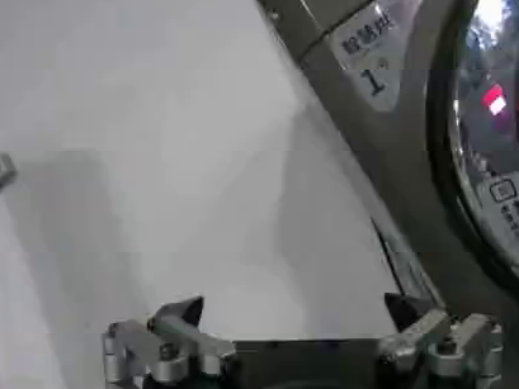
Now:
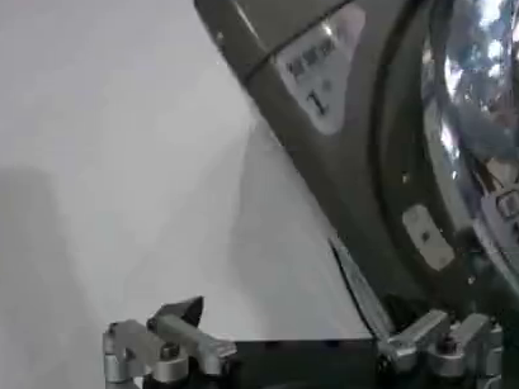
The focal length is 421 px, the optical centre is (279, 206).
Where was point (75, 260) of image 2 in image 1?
[127, 238]
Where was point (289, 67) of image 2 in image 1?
[344, 45]
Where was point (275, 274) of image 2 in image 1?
[319, 255]
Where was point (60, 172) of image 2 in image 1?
[113, 154]
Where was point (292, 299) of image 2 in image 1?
[335, 281]
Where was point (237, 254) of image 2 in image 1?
[282, 235]
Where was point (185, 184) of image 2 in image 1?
[231, 166]
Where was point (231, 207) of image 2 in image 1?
[276, 188]
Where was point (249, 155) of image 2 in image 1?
[294, 137]
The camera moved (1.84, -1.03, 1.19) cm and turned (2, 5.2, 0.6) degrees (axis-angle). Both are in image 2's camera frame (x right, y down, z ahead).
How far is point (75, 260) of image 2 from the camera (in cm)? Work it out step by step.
Match in image 1: (127, 238)
Lens distortion: small
Corrected for the turn = (127, 238) rotated by (-2, -5.2, -0.6) degrees = (82, 256)
Shift in x = 82 − 75 = 7 px, too small to triangulate
Estimated depth ≈ 130.7 cm
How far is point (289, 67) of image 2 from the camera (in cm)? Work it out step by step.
Match in image 1: (344, 45)
Lens distortion: small
Corrected for the turn = (344, 45) rotated by (-2, -5.2, -0.6) degrees = (303, 63)
Shift in x = 303 − 289 = 14 px
Pixels from centre = 303 − 279 = 24 px
Depth = (focal length × move right − pixels from centre × move ahead) / shift = (421 × 1.84 − 24 × 1.19) / 14 = (774.64 − 28.56) / 14 = 746.08 / 14 = 53.3 cm
